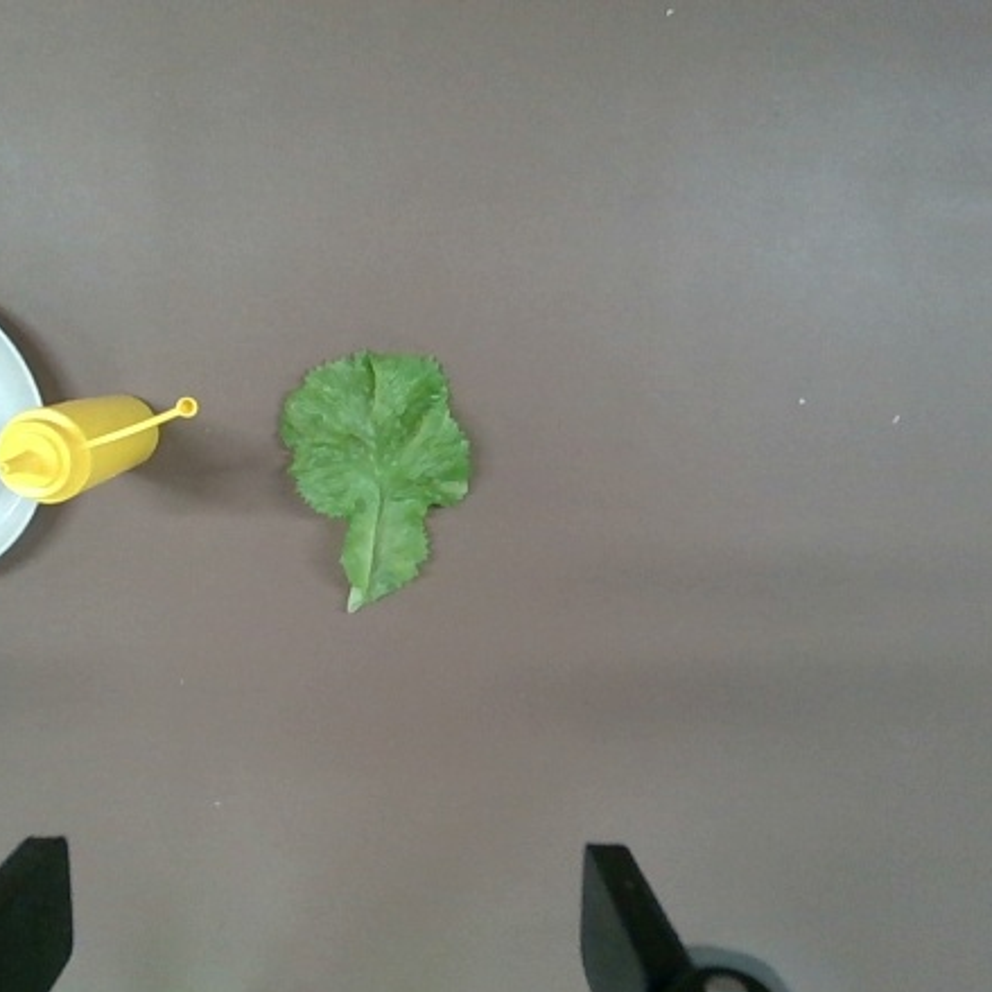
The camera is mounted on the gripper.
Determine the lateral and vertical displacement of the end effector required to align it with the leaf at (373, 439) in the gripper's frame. right: 0.1 in, up: 3.2 in
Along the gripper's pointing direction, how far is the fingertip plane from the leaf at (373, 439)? ~15.8 in
